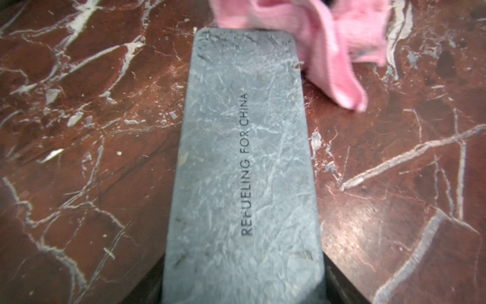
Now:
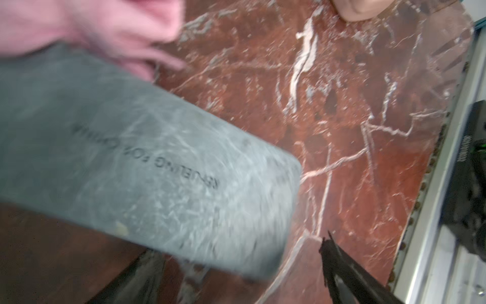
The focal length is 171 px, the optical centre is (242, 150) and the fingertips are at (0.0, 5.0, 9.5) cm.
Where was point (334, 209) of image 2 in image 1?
[482, 187]
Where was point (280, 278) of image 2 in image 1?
[413, 263]
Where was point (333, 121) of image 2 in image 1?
[454, 84]
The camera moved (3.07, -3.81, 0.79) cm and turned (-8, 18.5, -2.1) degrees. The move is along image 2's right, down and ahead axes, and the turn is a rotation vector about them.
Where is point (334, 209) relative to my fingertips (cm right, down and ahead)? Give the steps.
Same point in image 1: (482, 187)
Lens distortion: small
With the camera's turn undone = (482, 187) rotated by (8, -18.5, 2.1) degrees = (363, 161)
Shift in y = 161 − 209 = -48 px
Pixels from centre = 161 − 150 = 11 px
Depth = (focal length × move down − pixels from centre × move ahead) ÷ shift = (171 × (-3.81) − 11 × 0.79) ÷ (-48) = (-651.51 − 8.69) ÷ (-48) = -660.2 ÷ (-48) = 13.8 cm
Right of the camera ≈ 7.5 cm
Down from the camera ≈ 4.4 cm
From the fingertips = (right, down, depth) − fingertips = (7.5, 4.4, 13.8) − (0.0, 5.0, 9.5) = (7.5, -0.6, 4.3) cm
If I closed now, would that point be between the fingertips? no
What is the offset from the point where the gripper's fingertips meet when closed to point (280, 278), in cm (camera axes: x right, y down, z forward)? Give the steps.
Same point in image 1: (413, 263)
Lens distortion: small
With the camera's turn undone = (413, 263) rotated by (8, -18.5, 2.1) degrees = (318, 217)
Shift in y = 217 − 278 = -61 px
Pixels from centre = 217 − 150 = 67 px
Depth = (focal length × move down − pixels from centre × move ahead) ÷ shift = (171 × (-3.81) − 67 × 0.79) ÷ (-61) = (-651.51 − 52.93) ÷ (-61) = -704.44 ÷ (-61) = 11.5 cm
Right of the camera ≈ 2.6 cm
Down from the camera ≈ 8.1 cm
From the fingertips = (right, down, depth) − fingertips = (2.6, 8.1, 11.5) − (0.0, 5.0, 9.5) = (2.6, 3.1, 2.0) cm
If I closed now, would that point be between the fingertips? no
